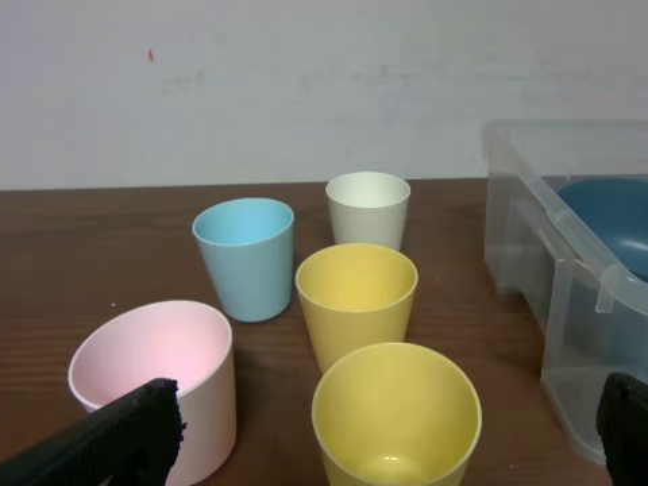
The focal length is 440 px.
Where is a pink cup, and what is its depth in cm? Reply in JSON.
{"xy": [166, 339], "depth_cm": 25.9}
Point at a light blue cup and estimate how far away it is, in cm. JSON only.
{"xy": [245, 228], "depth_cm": 36.5}
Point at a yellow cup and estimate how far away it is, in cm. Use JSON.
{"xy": [355, 278], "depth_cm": 31.8}
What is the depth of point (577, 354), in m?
0.26
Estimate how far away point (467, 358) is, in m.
0.33
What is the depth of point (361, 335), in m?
0.26
